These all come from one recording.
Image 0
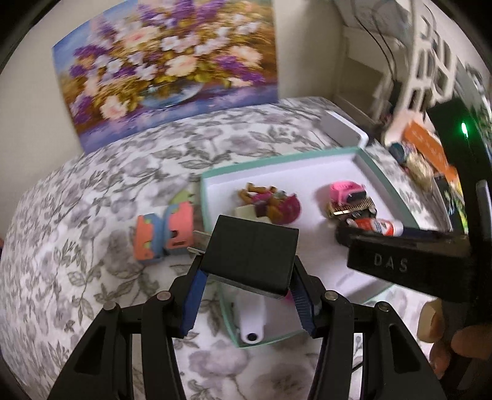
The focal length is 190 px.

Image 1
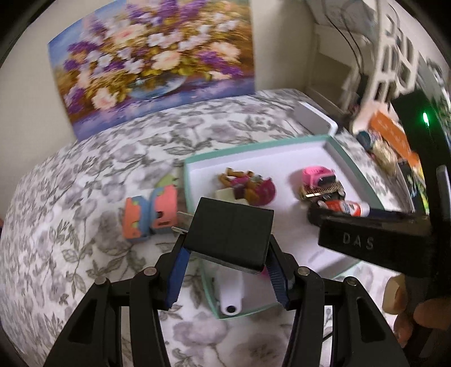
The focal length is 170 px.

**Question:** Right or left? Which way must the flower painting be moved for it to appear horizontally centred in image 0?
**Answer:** right

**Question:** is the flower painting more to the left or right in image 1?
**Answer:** left

